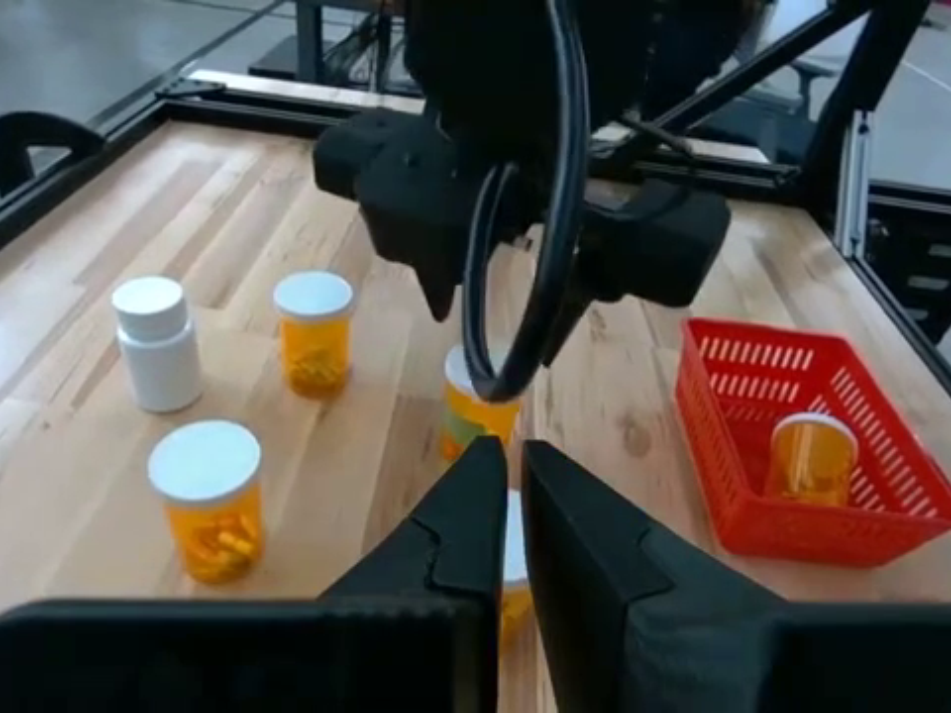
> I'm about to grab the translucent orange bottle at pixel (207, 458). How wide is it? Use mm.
38 millimetres
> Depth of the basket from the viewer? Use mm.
422 millimetres
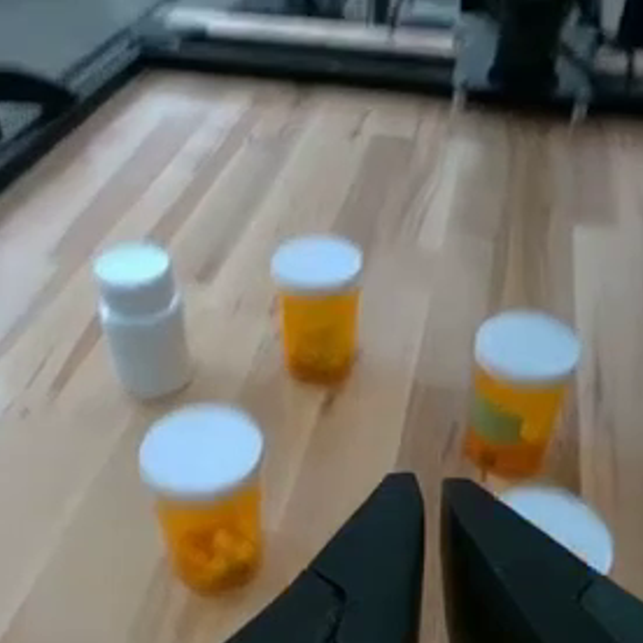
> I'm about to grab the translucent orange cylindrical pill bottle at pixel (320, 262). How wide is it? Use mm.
39 millimetres
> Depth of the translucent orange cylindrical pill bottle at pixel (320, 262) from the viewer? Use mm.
372 millimetres
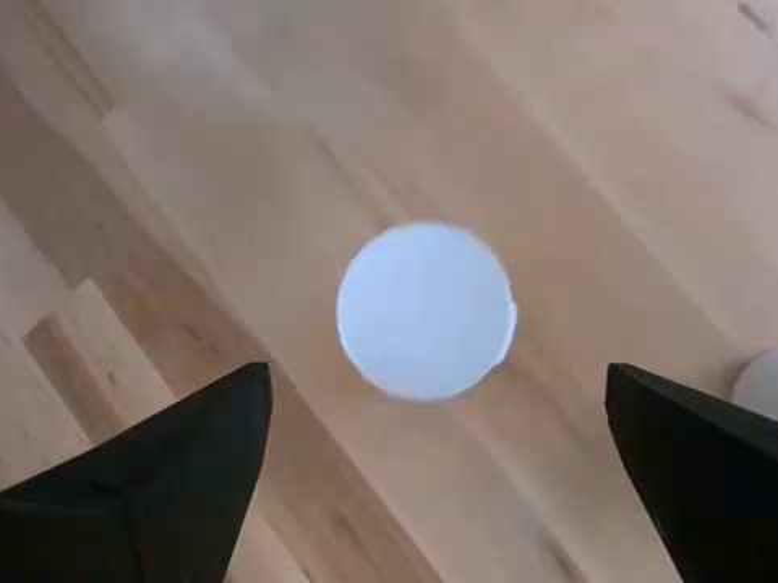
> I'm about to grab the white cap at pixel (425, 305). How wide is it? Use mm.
44 millimetres
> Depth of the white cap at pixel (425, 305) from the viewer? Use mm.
131 millimetres
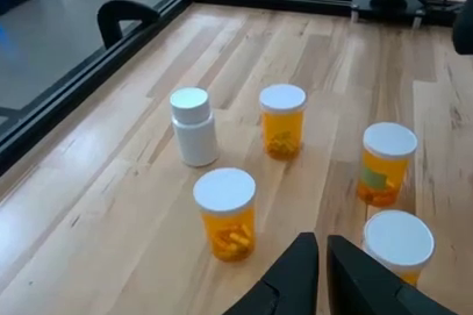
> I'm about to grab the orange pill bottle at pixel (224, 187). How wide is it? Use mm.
38 millimetres
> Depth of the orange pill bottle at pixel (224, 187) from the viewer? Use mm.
273 millimetres
